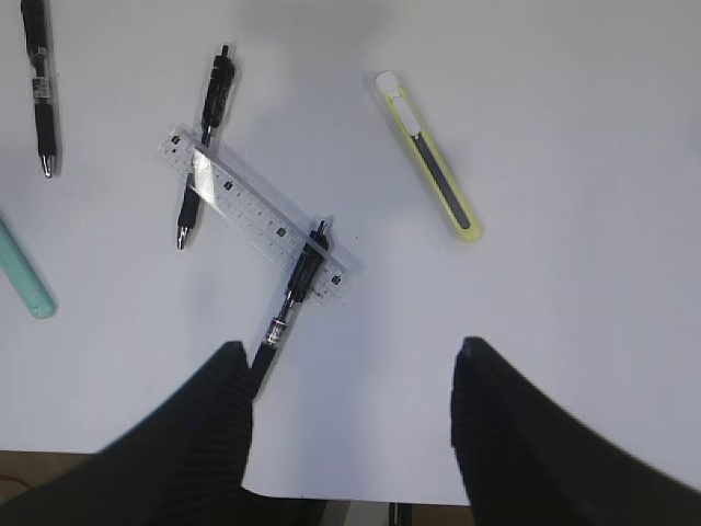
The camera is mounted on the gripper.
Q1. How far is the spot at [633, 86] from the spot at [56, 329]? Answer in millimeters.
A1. roughly 432 millimeters

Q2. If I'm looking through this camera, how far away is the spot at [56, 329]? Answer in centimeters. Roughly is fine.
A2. roughly 39 centimeters

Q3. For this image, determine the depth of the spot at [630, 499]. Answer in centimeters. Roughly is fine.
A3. roughly 6 centimeters

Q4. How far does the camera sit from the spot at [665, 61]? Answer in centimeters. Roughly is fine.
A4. roughly 35 centimeters

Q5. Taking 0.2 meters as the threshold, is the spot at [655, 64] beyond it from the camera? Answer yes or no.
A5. yes

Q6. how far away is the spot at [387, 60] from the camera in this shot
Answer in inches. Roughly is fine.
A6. roughly 15 inches

